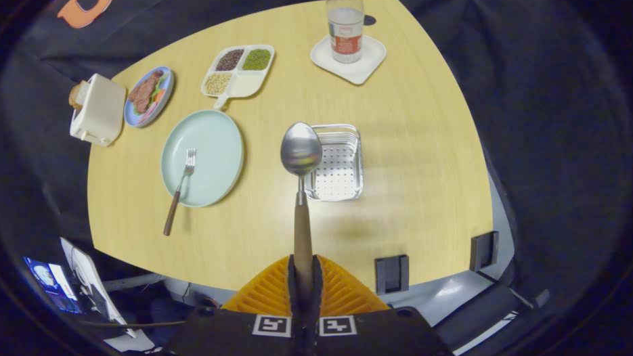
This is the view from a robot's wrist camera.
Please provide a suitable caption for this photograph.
A gripper holds a spoon above a table set with dishes and a metal basket.
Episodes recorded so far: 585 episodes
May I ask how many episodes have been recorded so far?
So far, 585 episodes have been recorded.
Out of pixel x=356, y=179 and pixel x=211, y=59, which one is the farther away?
pixel x=211, y=59
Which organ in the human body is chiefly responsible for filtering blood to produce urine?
The kidney is chiefly responsible for filtering blood to produce urine.
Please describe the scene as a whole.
A gripper with orange fingers holds a spoon upright in the view above a light wooden table. On the table are a pale green plate with a fork, a smaller plate of food, a white toaster, a divided dish with small contents, a bottle on a white dish and a perforated metal basket. Dark fabric surrounds much of the table.
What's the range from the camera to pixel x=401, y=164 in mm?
343
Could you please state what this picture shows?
The picture shows a spoon held by a gripper over a light wooden table on which a plate with a fork, a divided dish, a bottle and a metal basket are arranged.
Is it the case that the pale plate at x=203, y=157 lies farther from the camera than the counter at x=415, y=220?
yes
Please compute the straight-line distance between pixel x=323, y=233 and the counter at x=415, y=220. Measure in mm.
151
